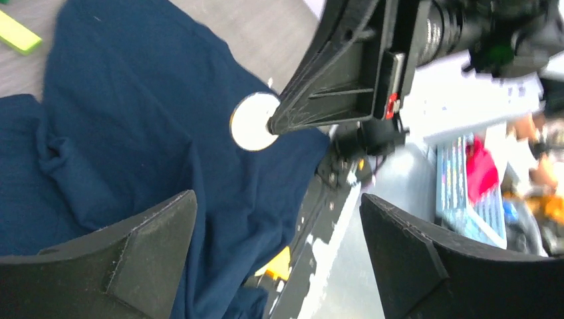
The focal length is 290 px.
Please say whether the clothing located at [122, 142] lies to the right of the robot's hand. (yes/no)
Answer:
No.
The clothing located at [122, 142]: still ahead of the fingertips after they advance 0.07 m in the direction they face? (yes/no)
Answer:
Yes.
